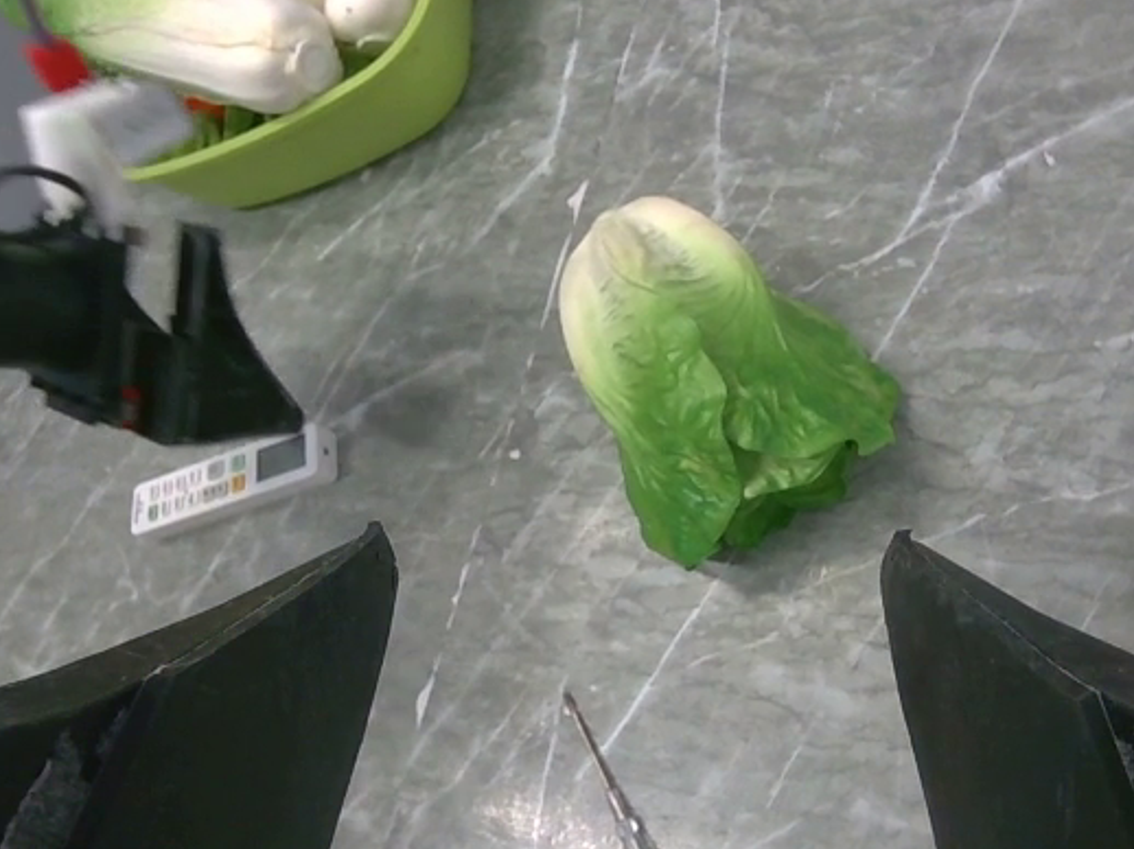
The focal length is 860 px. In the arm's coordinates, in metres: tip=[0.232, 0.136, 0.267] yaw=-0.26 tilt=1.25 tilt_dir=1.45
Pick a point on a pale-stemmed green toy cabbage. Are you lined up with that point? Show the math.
Pale-stemmed green toy cabbage: pixel (738, 399)
Spot straight below the gripper: (881, 679)
Gap right in the picture ≈ -0.031 m
Gap up in the picture ≈ 0.099 m
Picture right, in the arm's axes = (cos(yaw), sin(yaw)) = (cos(-0.26), sin(-0.26)) = (0.966, -0.257)
Picture up, in the arm's axes = (-sin(yaw), cos(yaw)) = (0.257, 0.966)
Move = gap right × picture right + gap up × picture up = -0.031 × (0.966, -0.257) + 0.099 × (0.257, 0.966) = (-0.005, 0.104) m
Target = tip + move = (0.232, 0.136) + (-0.005, 0.104) = (0.227, 0.240) m
Distance to move = √((-0.005)² + 0.104²) = 0.104 m
Lined up (within 0.02 m)? 0.104 ≥ 0.02, so no
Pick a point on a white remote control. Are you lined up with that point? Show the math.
White remote control: pixel (265, 471)
Spot straight below the gripper: (881, 679)
Gap right in the picture ≈ -0.350 m
Gap up in the picture ≈ 0.128 m
Picture right, in the arm's axes = (cos(yaw), sin(yaw)) = (cos(-0.26), sin(-0.26)) = (0.966, -0.257)
Picture up, in the arm's axes = (-sin(yaw), cos(yaw)) = (0.257, 0.966)
Move = gap right × picture right + gap up × picture up = -0.350 × (0.966, -0.257) + 0.128 × (0.257, 0.966) = (-0.305, 0.214) m
Target = tip + move = (0.232, 0.136) + (-0.305, 0.214) = (-0.073, 0.350) m
Distance to move = √((-0.305)² + 0.214²) = 0.373 m
Lined up (within 0.02 m)? 0.373 ≥ 0.02, so no
